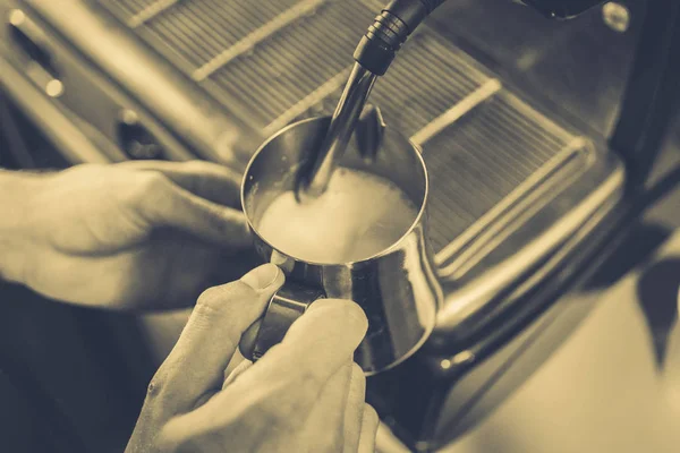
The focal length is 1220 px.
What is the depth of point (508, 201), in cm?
61.6
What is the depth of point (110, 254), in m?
0.629
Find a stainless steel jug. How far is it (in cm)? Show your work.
Position in the image: (362, 282)
Edge pixels: (287, 128), (405, 359)
Size in pixels = √((405 − 287)² + (359 − 128)²) = 259 px
Physical size ≈ 11.0 cm
Distance = focal length × physical size / size in pixels = 1220 × 11.0 / 259 = 51.8 cm
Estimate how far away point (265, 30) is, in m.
0.684
